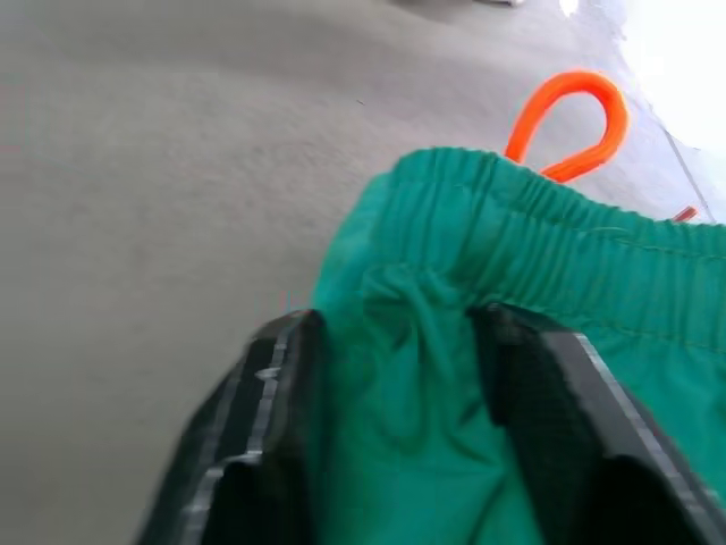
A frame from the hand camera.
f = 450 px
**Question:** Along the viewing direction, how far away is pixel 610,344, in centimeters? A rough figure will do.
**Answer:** I'd say 10 centimeters.

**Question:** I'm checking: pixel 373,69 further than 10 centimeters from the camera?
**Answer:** yes

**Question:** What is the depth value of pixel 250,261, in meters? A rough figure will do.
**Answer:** 0.13 meters.

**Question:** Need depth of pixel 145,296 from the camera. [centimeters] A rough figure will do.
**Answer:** It's 12 centimeters away.

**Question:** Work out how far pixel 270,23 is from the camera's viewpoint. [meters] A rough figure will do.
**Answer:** About 0.21 meters from the camera.

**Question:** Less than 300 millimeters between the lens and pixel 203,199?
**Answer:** yes

